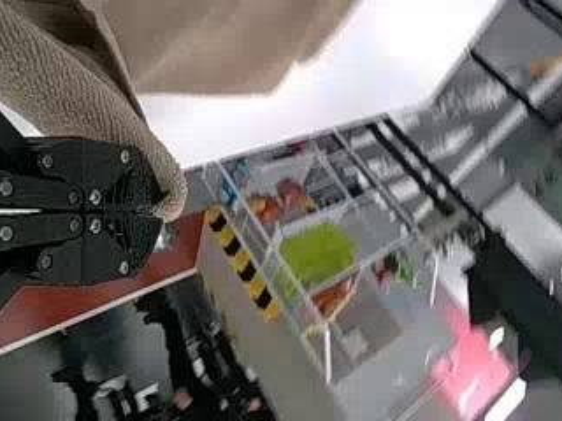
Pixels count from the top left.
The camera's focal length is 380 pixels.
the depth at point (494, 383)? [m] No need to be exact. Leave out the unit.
2.4
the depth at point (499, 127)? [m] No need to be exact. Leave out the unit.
5.0
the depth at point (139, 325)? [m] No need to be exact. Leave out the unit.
3.5
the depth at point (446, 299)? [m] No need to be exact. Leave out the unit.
2.7
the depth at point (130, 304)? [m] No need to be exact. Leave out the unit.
3.0
